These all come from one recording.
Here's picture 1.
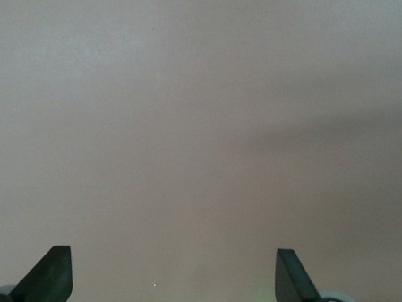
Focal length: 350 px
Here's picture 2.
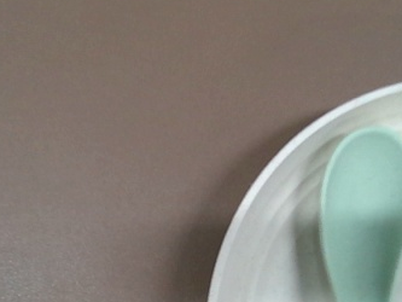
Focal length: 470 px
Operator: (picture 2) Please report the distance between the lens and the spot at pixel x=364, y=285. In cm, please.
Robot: about 17.5 centimeters
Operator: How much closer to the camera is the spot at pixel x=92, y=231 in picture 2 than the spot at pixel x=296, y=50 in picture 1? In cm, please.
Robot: 42.4 centimeters
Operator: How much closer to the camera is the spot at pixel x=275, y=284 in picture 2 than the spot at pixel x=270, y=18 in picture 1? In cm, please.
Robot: 41.7 centimeters
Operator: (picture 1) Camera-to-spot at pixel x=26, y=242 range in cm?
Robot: about 71.5 centimeters
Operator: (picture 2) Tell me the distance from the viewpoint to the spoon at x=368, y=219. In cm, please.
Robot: about 17.7 centimeters
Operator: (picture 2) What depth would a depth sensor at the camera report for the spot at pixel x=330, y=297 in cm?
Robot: about 18.6 centimeters
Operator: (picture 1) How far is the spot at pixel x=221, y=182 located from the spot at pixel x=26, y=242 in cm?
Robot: about 42.2 centimeters
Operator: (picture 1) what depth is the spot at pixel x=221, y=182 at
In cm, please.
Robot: about 67.7 centimeters
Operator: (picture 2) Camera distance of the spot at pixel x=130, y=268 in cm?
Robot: about 18.5 centimeters
